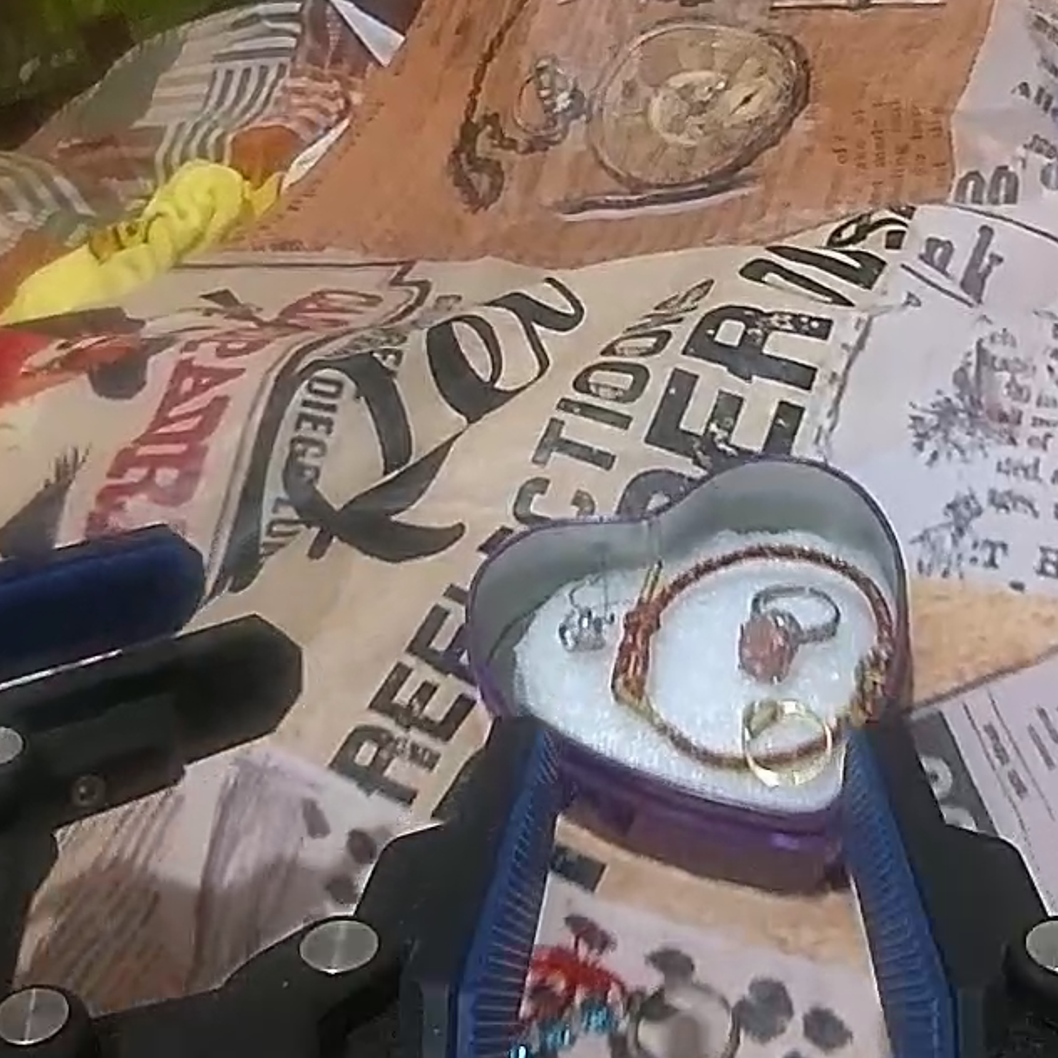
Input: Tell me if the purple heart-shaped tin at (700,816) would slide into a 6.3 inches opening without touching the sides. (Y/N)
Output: Y
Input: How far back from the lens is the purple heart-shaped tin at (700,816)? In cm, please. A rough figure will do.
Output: Looks like 20 centimeters.
